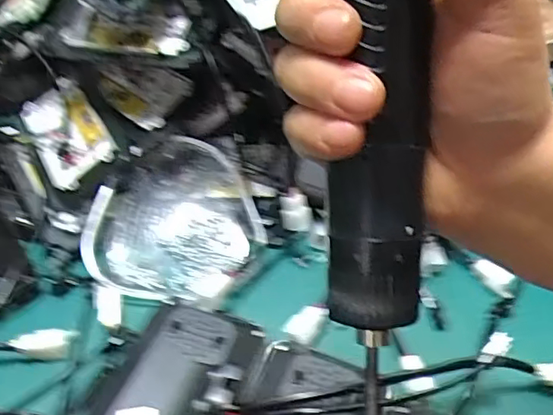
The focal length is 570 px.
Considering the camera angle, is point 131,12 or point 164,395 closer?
point 164,395

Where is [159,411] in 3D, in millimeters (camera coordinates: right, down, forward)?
(-74, 130, 365)

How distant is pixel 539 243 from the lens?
216mm

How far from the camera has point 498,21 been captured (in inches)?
6.88

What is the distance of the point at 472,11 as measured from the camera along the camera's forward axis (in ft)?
0.578

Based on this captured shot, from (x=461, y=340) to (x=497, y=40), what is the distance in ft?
1.116

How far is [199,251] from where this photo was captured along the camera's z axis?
1.637 ft

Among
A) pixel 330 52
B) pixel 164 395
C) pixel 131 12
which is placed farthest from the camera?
pixel 131 12

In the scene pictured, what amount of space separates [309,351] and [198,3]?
303 millimetres

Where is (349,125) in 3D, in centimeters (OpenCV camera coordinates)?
(2.3, -2.6, 18.1)

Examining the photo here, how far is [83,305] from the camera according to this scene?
17.92 inches

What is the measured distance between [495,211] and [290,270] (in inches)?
11.98

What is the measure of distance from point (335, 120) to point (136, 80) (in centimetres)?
40.6

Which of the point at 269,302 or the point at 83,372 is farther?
the point at 269,302

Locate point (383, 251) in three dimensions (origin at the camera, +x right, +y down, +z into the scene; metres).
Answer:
(0.035, 0.015, 0.190)

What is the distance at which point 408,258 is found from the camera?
19.1 centimetres

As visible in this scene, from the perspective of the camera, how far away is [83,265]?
0.466m

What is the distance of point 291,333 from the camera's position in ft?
1.434

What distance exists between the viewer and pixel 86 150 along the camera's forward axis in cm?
51.7

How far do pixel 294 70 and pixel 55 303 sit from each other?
0.346 metres

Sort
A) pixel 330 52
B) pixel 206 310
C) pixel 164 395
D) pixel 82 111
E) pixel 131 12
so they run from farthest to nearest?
pixel 82 111 > pixel 131 12 > pixel 206 310 > pixel 164 395 > pixel 330 52

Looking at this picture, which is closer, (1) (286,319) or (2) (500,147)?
(2) (500,147)

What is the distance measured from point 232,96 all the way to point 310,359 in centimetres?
26.6
